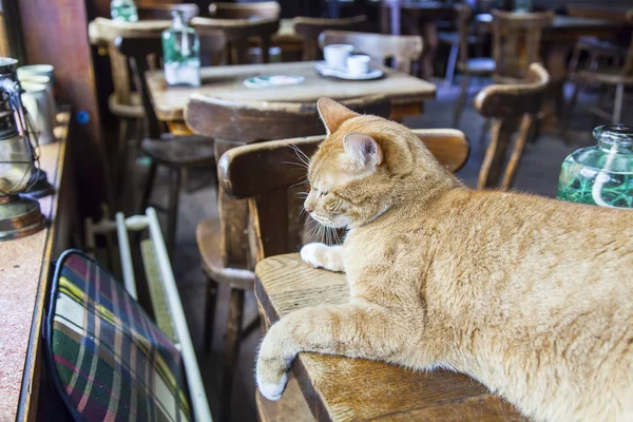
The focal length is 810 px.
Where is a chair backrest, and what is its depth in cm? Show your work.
Pixel: (288, 184)
Edges: (229, 194), (465, 137)
Span in the image = √((465 − 229)² + (194 − 137)²) = 243 px
Real span ≈ 48.4 cm
Depth = focal length × real span ÷ span in the image = 810 × 48.4 ÷ 243 = 161.3 cm
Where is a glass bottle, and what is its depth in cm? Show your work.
Pixel: (181, 53)
Edges: (177, 11), (185, 84)
Span in the image = √((185 − 177)² + (84 − 11)²) = 73 px
Real span ≈ 21.4 cm
Depth = focal length × real span ÷ span in the image = 810 × 21.4 ÷ 73 = 237.5 cm
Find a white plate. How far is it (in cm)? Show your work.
Pixel: (345, 74)
Edges: (314, 68), (382, 76)
Span in the image = √((382 − 314)² + (76 − 68)²) = 68 px
Real span ≈ 20.3 cm
Depth = focal length × real span ÷ span in the image = 810 × 20.3 ÷ 68 = 241.8 cm
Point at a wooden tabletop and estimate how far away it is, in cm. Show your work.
Pixel: (289, 93)
Edges: (150, 89), (433, 84)
Span in the image = √((433 − 150)² + (89 − 84)²) = 283 px
Real span ≈ 78.3 cm
Depth = focal length × real span ÷ span in the image = 810 × 78.3 ÷ 283 = 224.1 cm
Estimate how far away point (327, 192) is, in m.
1.479
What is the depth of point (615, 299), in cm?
127.2
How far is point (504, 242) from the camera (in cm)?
133.8
